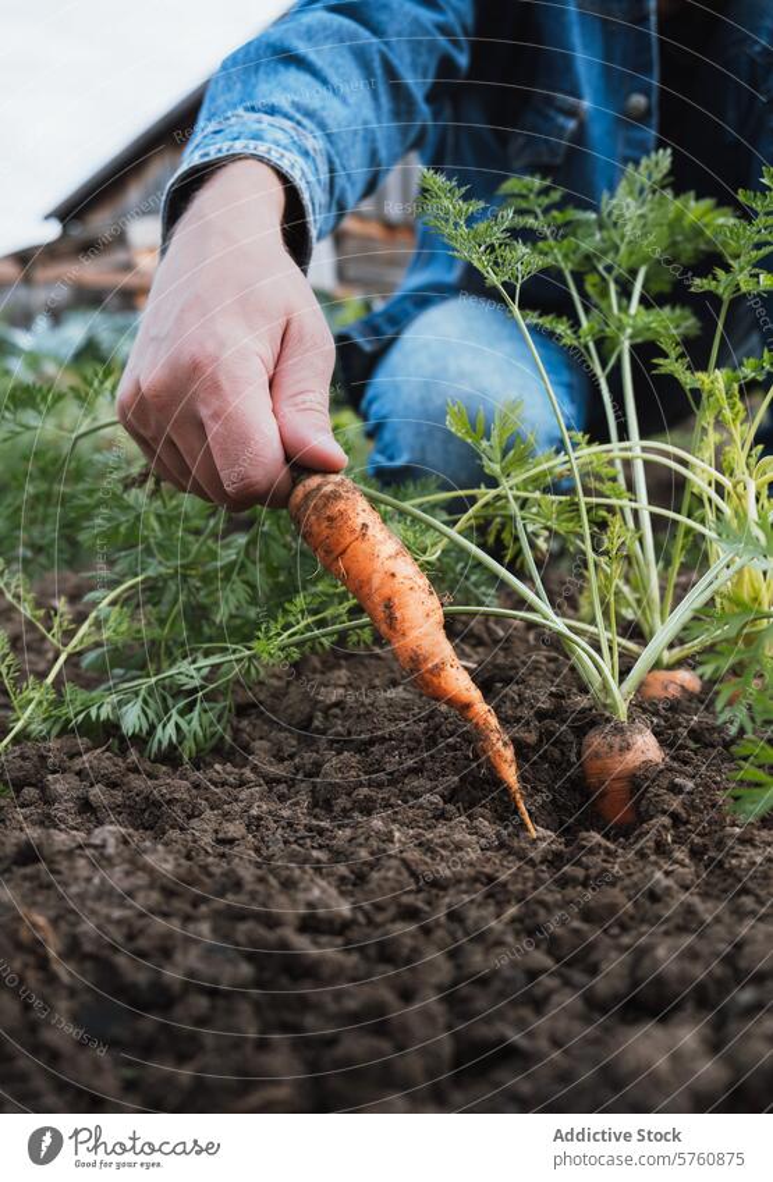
closer one (the soil-covered carrot located at x=399, y=607, the point at x=535, y=17): The soil-covered carrot located at x=399, y=607
lens-to-point at x=754, y=93 distance: 76.0 centimetres
more remote of the point at x=588, y=1003 and the point at x=605, y=57: The point at x=605, y=57
